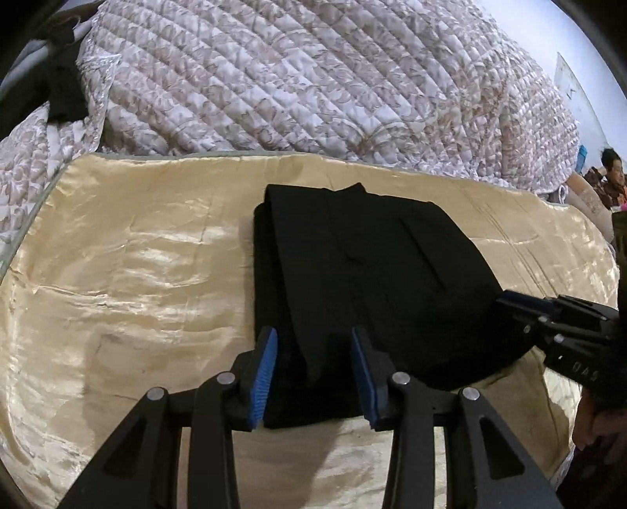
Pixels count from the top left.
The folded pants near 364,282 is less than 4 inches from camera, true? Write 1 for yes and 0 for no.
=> 0
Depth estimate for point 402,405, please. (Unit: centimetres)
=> Around 6.4 centimetres
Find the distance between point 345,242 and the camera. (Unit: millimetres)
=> Around 177 millimetres
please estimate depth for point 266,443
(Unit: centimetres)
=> Around 10.5 centimetres
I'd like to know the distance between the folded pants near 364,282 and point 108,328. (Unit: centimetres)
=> Around 19.3 centimetres
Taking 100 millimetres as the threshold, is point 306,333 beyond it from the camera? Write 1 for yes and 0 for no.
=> 1
